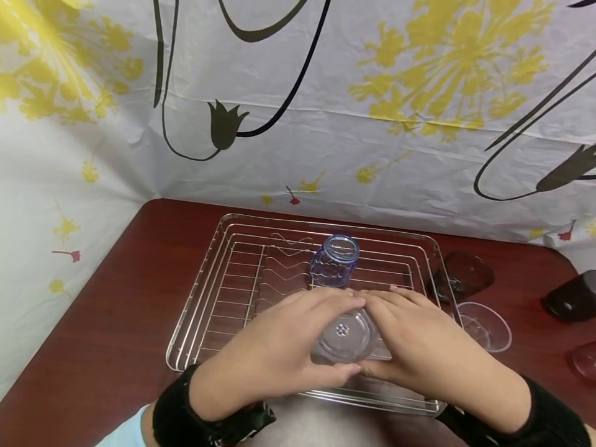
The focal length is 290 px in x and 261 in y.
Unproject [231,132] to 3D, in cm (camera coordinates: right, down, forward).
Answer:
(-12.4, -18.6, 52.8)

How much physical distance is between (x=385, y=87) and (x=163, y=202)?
0.602m

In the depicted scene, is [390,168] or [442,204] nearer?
[390,168]

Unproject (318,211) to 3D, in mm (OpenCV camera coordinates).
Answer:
(46, -31, 678)

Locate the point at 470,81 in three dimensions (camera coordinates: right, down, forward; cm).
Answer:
(24.4, -22.5, 43.4)

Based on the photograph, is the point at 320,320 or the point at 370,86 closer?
the point at 320,320

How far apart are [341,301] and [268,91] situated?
0.373 metres

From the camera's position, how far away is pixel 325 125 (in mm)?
504

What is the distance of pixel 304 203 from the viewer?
26.24 inches

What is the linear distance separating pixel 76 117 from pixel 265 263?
16.60 inches

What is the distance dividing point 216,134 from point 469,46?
40.4 centimetres

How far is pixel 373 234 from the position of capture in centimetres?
60.3

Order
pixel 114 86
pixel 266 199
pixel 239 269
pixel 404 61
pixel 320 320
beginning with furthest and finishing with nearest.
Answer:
pixel 266 199, pixel 239 269, pixel 114 86, pixel 404 61, pixel 320 320

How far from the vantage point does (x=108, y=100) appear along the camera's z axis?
463mm

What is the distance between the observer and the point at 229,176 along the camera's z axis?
624 millimetres

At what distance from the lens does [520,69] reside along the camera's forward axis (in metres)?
0.416

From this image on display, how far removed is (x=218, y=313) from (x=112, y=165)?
0.382 metres

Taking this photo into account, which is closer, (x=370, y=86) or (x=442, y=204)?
(x=370, y=86)

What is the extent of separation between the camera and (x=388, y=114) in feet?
1.562

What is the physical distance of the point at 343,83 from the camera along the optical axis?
44.3cm

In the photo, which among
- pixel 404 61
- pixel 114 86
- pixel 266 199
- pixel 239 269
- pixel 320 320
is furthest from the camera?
pixel 266 199

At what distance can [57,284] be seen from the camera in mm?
469

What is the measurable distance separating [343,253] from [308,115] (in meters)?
0.272
